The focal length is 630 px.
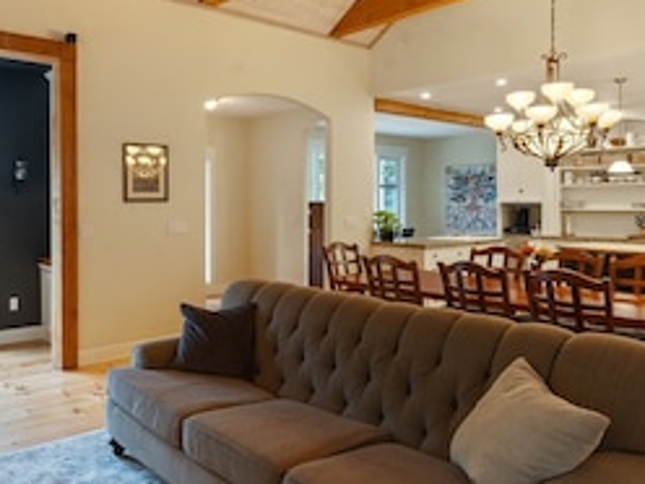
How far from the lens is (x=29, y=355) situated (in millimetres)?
5289

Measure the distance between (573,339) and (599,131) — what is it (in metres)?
3.17

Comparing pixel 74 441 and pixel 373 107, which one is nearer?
pixel 74 441

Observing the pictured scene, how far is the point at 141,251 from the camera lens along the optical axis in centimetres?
531

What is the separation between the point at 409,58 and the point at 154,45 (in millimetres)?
2943

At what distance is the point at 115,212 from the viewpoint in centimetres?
509

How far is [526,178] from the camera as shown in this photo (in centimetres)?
869

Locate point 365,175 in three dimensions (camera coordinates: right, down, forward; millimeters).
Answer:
(410, -789, 7248)

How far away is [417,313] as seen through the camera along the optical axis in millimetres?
2688

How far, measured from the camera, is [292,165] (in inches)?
342

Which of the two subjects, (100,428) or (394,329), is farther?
(100,428)

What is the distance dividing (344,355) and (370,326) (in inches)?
6.9

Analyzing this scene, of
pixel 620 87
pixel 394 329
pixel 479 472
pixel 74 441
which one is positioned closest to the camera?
pixel 479 472

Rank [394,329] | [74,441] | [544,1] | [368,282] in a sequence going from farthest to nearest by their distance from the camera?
[544,1] → [368,282] → [74,441] → [394,329]

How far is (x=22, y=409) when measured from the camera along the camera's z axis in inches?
152

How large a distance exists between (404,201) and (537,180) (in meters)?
2.99

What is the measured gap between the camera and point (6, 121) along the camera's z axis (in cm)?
569

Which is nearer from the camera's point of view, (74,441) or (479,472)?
(479,472)

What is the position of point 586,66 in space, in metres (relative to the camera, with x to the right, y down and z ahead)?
(2.37, -1.66, 6.12)

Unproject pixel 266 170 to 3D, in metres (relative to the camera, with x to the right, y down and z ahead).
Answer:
(-0.90, -1.08, 9.04)

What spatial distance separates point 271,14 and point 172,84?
53.4 inches

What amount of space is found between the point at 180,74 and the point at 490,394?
4.27 m

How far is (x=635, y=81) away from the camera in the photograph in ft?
22.6
